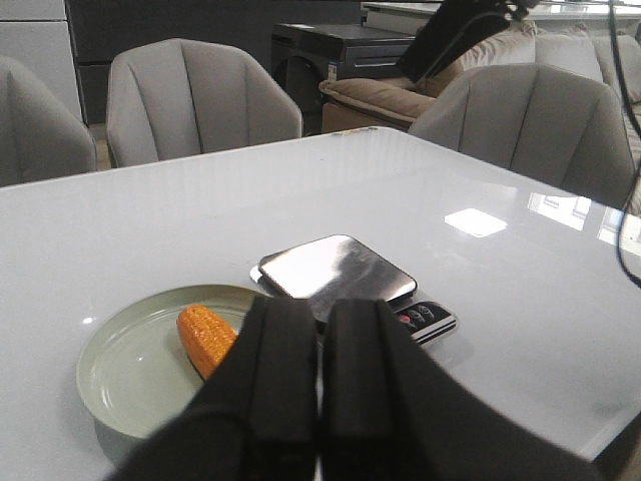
Which is the far one, the surface at (426, 315) or the surface at (577, 192)?

surface at (577, 192)

depth from camera for the surface at (199, 123)
Use centimetres. Leave out the unit.

126.1

Checking: how far is the surface at (380, 461) from my camera right now in centimetres? Leave out the unit.

7.5

Which object, the surface at (611, 157) or the surface at (412, 343), has more distance to the camera?

surface at (611, 157)

From the viewpoint of this shot, is the surface at (176, 388) under 30 centimetres away? (yes/no)

No.

What's the 3D distance the surface at (611, 157) to the surface at (176, 388) in centimetres? Leave out the unit.

101.8

